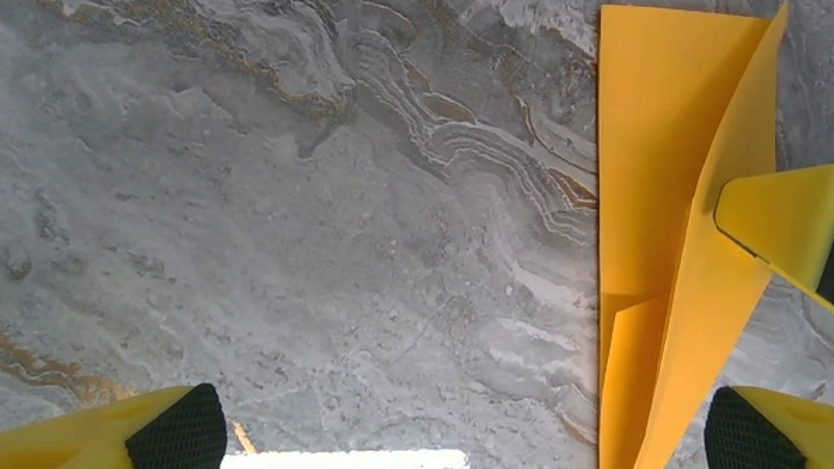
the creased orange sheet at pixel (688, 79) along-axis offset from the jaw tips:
0.128 meters.
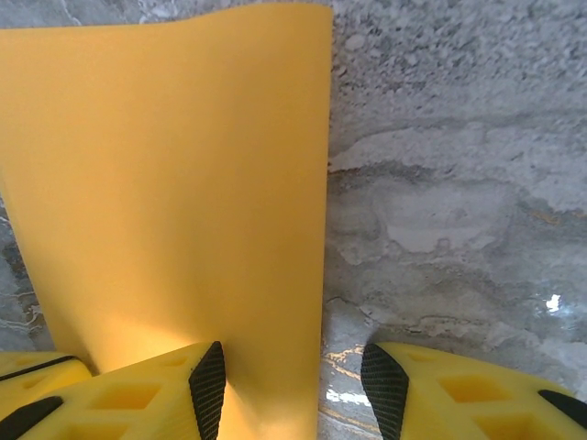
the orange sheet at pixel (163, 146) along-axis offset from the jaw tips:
0.008 meters.
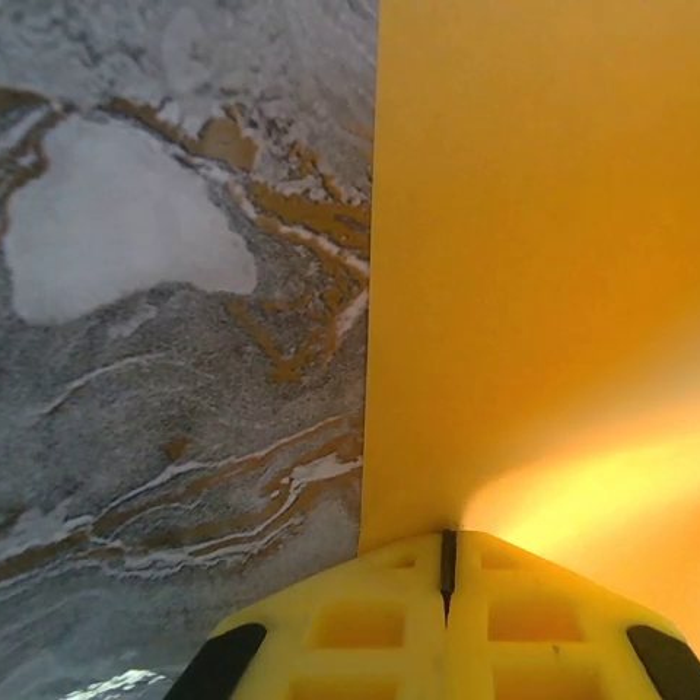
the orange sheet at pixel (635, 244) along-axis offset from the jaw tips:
0.018 meters.
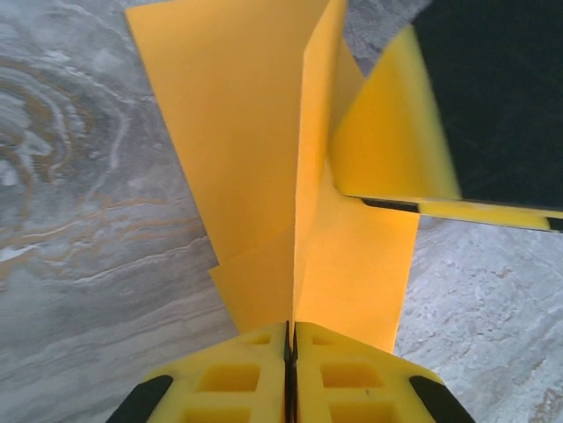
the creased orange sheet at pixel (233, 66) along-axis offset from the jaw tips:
0.079 meters.
